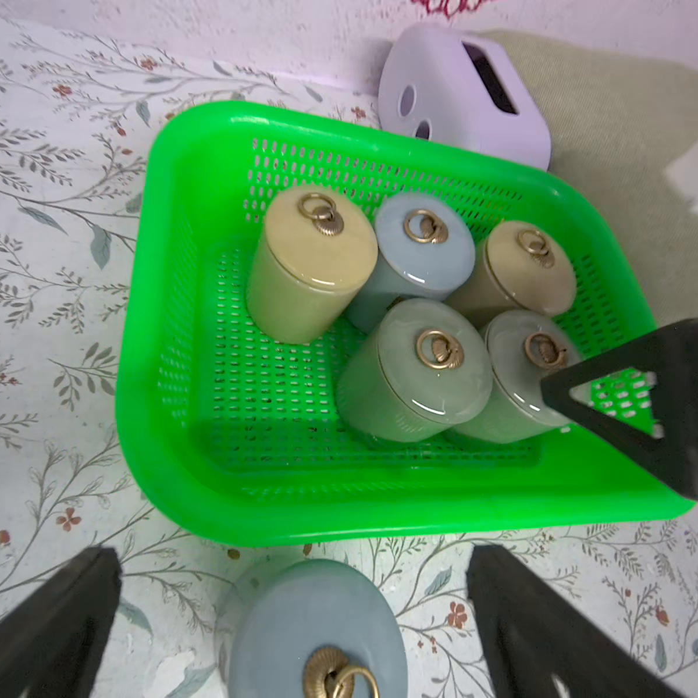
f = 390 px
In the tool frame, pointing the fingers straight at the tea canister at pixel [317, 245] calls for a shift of 0.8 centimeters right and 3.0 centimeters up.
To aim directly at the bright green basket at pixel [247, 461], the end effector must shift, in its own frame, down.
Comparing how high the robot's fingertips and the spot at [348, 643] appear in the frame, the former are higher.
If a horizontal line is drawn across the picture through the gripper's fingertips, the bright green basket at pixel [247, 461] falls above it.
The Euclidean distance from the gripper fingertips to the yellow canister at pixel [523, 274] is 26.3 centimeters.
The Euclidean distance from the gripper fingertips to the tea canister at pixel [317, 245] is 18.3 centimeters.
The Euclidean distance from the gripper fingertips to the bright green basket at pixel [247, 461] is 17.9 centimeters.
